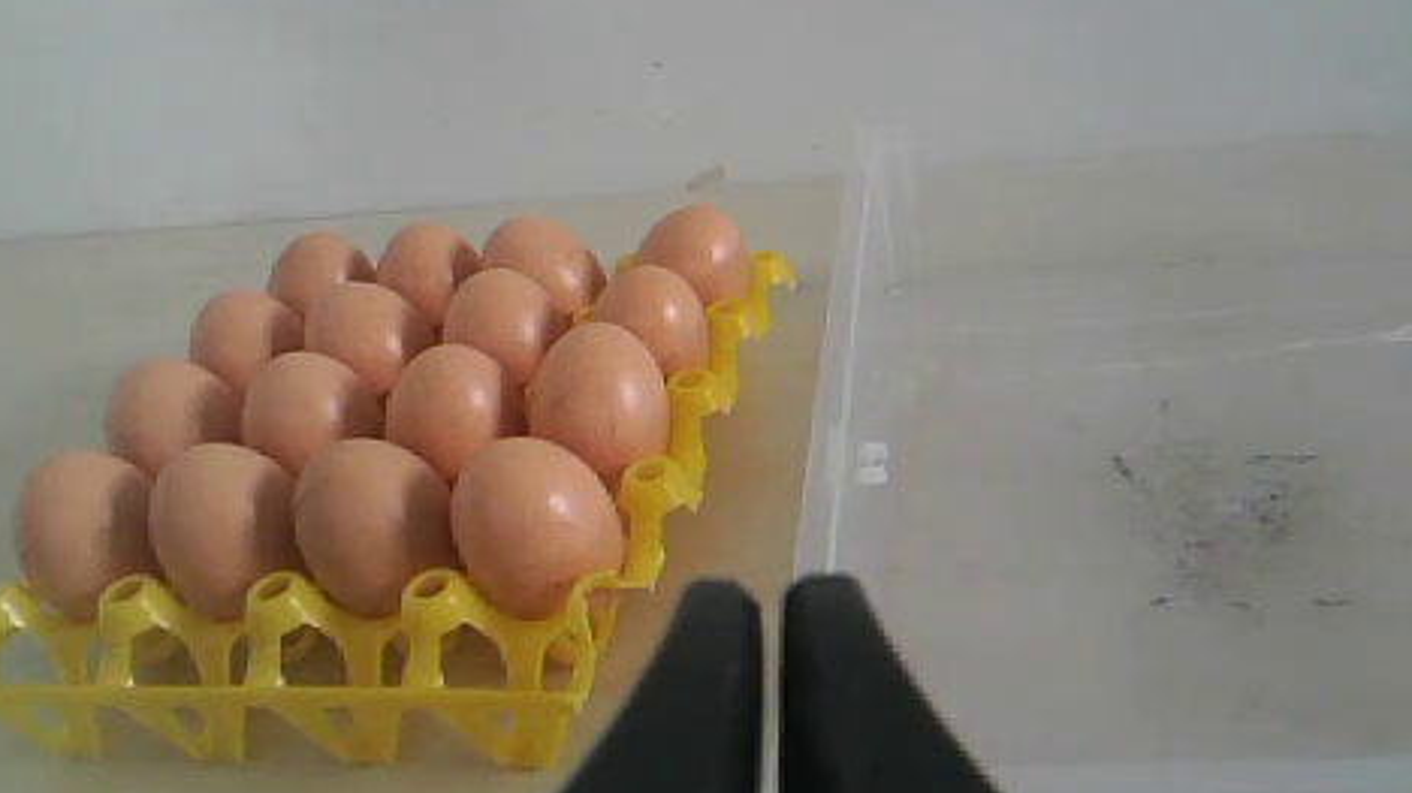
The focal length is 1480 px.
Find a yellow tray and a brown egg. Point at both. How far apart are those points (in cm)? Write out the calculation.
Yellow tray: pixel (188, 676), depth ≈ 43.2 cm
Brown egg: pixel (535, 526), depth ≈ 39.8 cm
Offset across the image ≈ 11.6 cm
Depth offset = 43.2 - 39.8 = 3.4 cm
Straight-line distance = sqrt(offset across the image^2 + depth offset^2) = sqrt(11.6^2 + 3.4^2) = 12.1 cm
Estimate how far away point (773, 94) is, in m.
0.696
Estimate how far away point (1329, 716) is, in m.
0.366
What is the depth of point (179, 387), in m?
0.491
